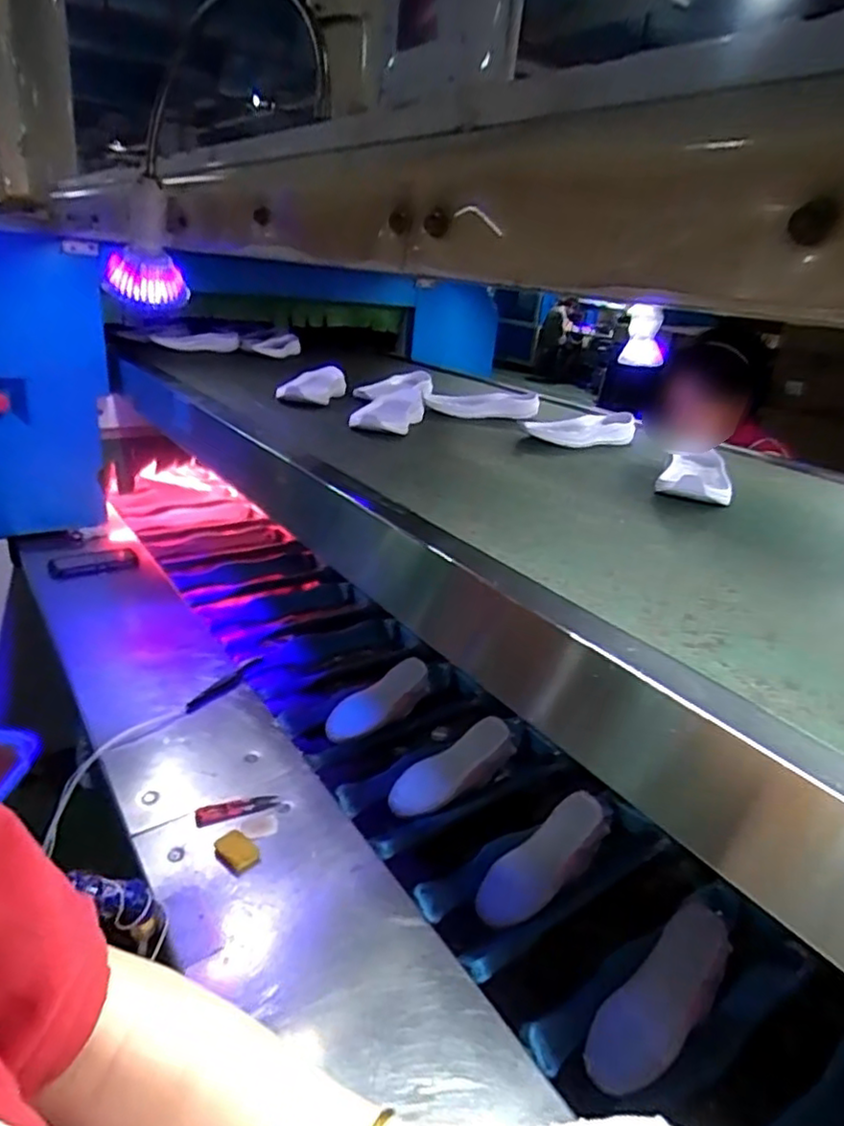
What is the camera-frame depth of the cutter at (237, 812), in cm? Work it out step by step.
Opposite edges: (194, 819), (279, 798)
Actual size parallel to the image plane ≈ 11.1 cm
Apparent size = √((279 − 194)² + (819 − 798)²) = 88 px
Focal length ≈ 660 px
Distance = focal length × actual size ÷ apparent size = 660 × 11.1 ÷ 88 = 83.2 cm
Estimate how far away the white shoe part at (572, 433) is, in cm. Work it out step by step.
Opposite edges: (525, 433), (636, 423)
Actual size parallel to the image plane ≈ 18.8 cm
Apparent size = √((636 − 525)² + (433 − 423)²) = 111 px
Distance = focal length × actual size ÷ apparent size = 660 × 18.8 ÷ 111 = 111.8 cm
